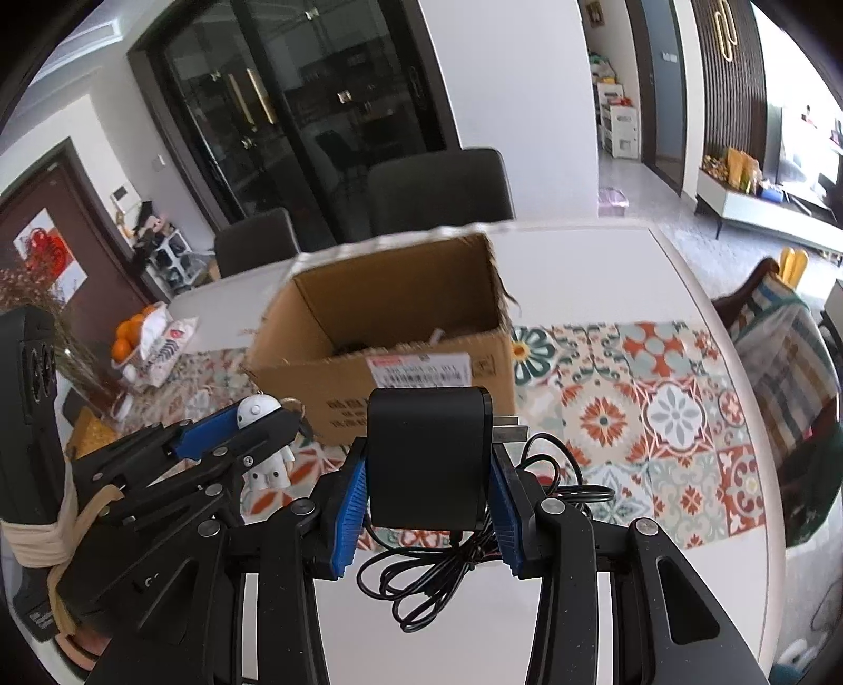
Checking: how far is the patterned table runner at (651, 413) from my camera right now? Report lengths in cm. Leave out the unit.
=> 29
